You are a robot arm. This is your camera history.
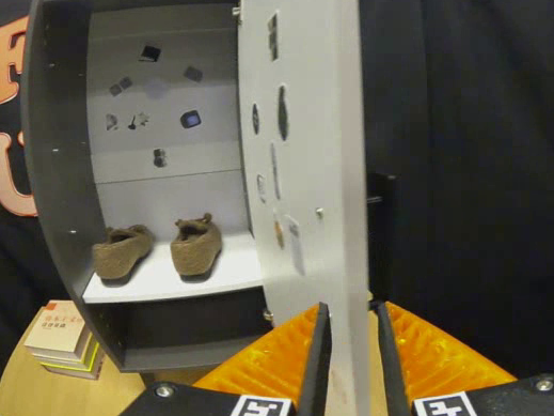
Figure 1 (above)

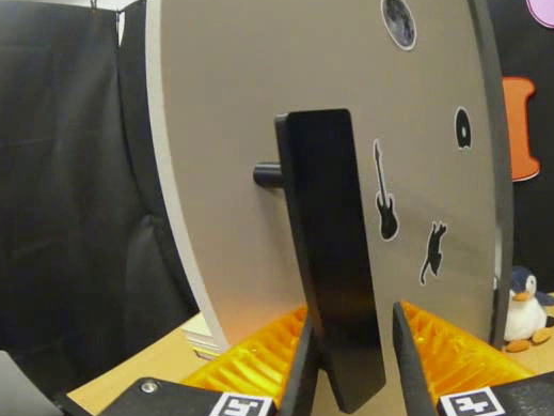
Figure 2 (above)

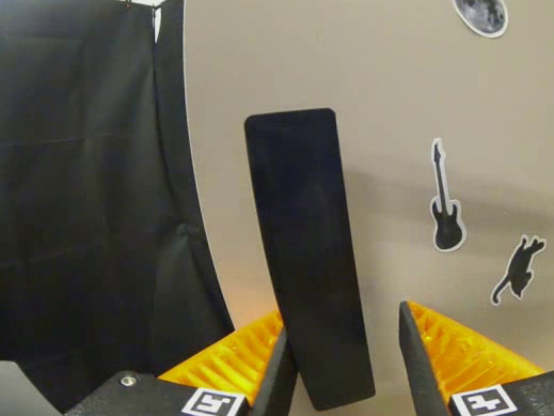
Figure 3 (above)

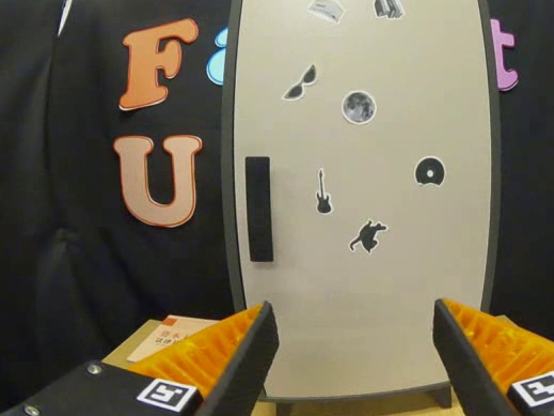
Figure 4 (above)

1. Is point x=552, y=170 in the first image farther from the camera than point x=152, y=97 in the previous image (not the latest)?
no
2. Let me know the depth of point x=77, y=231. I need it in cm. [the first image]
approx. 61.3 cm
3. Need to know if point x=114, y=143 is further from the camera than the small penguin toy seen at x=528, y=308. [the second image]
yes
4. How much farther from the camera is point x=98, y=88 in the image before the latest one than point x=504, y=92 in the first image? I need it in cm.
16.1 cm
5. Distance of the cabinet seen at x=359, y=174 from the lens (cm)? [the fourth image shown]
approx. 39.0 cm
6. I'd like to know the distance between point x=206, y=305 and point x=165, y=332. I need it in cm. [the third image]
approx. 19.4 cm
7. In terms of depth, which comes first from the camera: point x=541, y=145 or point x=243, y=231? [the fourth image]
point x=243, y=231
